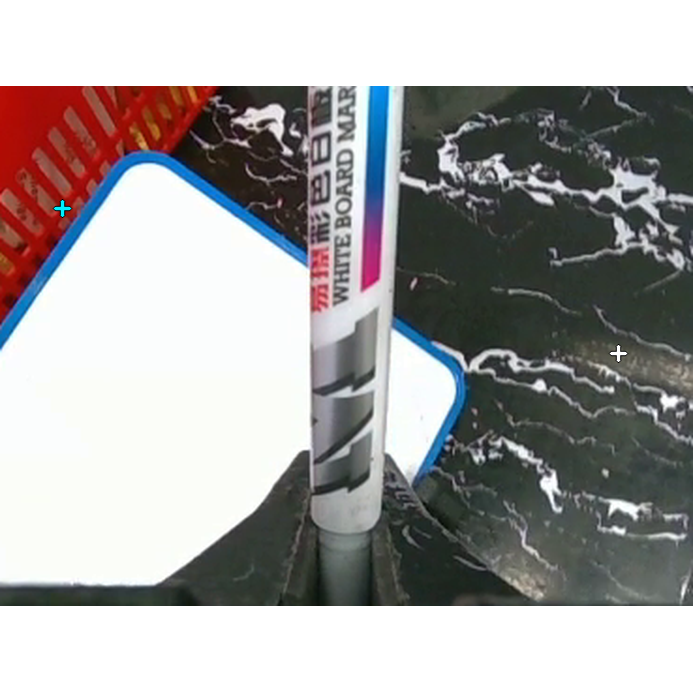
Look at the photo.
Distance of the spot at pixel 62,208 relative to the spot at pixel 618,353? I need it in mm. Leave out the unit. 338
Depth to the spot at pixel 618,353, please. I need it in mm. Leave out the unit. 413
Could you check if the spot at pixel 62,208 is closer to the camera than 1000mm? yes
